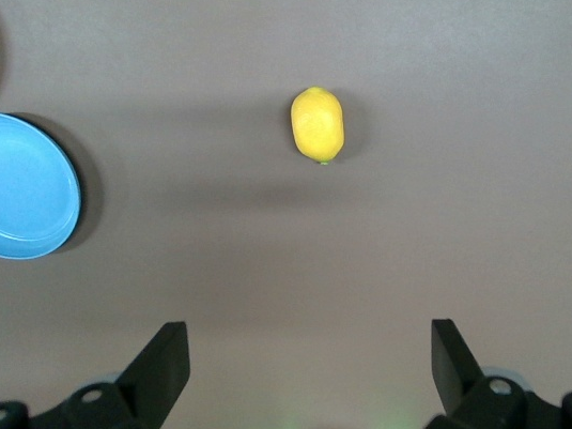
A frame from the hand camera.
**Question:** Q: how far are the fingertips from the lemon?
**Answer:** 31.7 centimetres.

